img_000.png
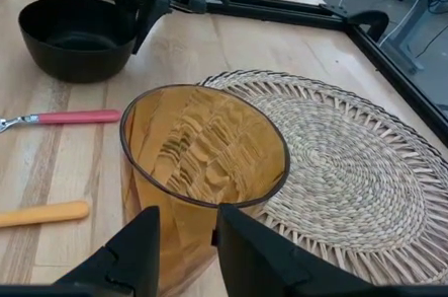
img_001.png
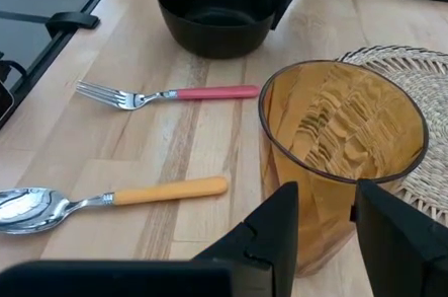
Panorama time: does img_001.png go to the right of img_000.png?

No.

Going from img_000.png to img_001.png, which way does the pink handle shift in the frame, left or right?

Right.

